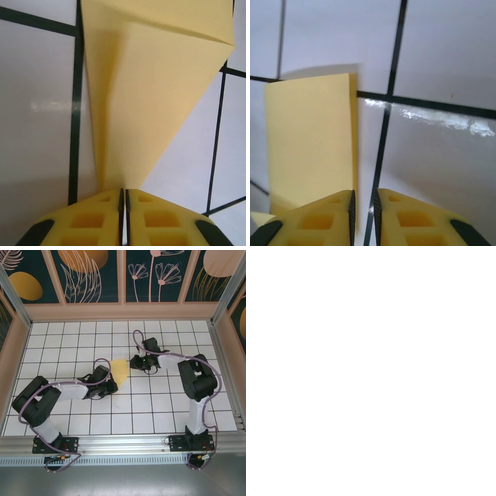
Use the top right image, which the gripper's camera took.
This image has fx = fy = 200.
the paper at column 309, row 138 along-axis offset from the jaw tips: 5.5 centimetres
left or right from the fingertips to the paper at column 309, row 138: Left
